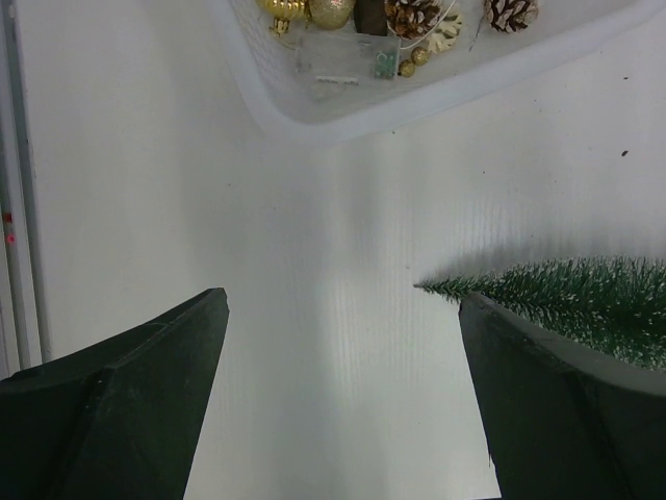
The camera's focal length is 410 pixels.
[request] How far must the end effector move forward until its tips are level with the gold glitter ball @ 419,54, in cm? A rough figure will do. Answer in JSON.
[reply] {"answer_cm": 23}
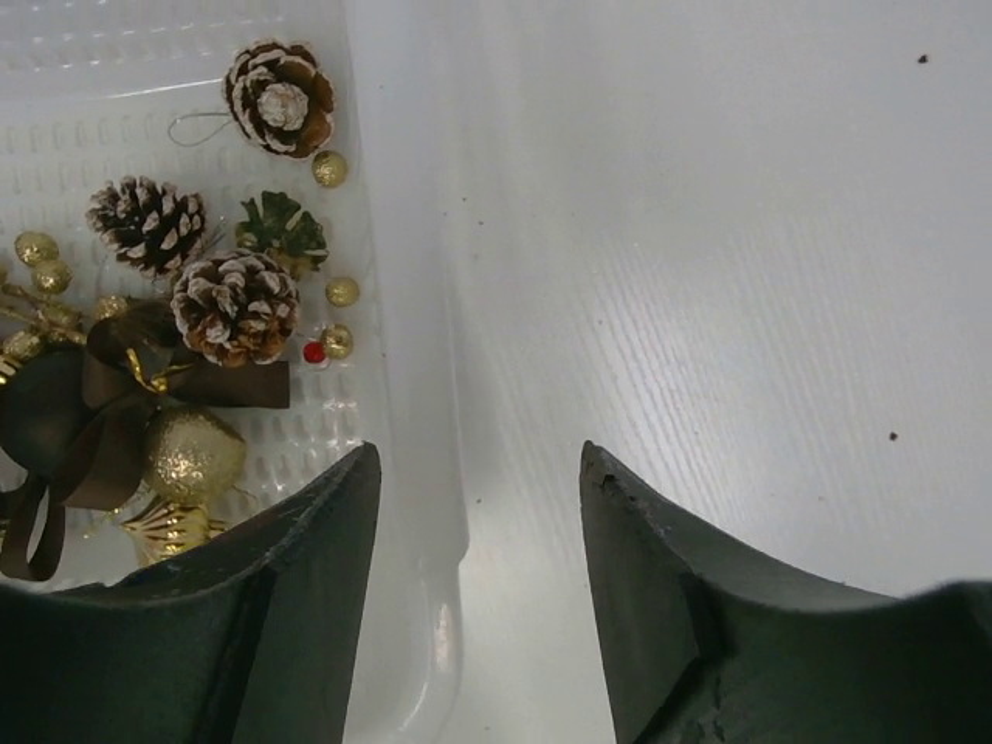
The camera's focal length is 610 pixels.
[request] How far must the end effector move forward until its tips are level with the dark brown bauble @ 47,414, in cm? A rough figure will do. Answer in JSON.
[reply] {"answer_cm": 5}
